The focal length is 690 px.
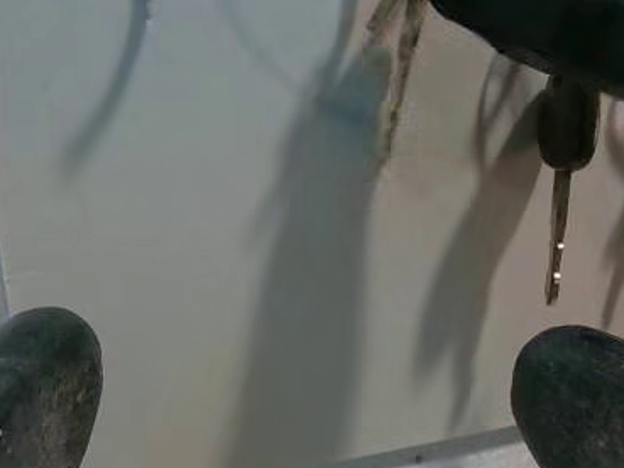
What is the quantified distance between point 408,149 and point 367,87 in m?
0.025

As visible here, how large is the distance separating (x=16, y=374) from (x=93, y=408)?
0.088ft

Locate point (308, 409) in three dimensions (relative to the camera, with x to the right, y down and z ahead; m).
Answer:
(-0.001, 0.062, 0.236)

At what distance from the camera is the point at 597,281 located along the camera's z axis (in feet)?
0.877

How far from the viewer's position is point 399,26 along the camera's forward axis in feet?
0.693

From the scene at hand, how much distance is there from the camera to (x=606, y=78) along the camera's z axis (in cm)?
15.1

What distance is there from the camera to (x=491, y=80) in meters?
0.227

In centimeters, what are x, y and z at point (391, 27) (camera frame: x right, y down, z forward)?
(2.3, -6.1, 21.0)

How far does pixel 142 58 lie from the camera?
0.609ft

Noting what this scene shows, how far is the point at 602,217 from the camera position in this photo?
10.23 inches

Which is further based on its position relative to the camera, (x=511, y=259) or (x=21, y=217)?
(x=511, y=259)

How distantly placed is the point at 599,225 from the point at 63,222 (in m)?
0.189

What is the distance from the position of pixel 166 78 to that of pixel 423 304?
0.116 m

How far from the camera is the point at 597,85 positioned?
154 millimetres

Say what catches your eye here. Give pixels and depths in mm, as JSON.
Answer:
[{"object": "smooth grey panel", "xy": [220, 257], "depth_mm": 208}]

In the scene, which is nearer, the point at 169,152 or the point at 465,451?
the point at 169,152

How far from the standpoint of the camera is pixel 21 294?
189mm
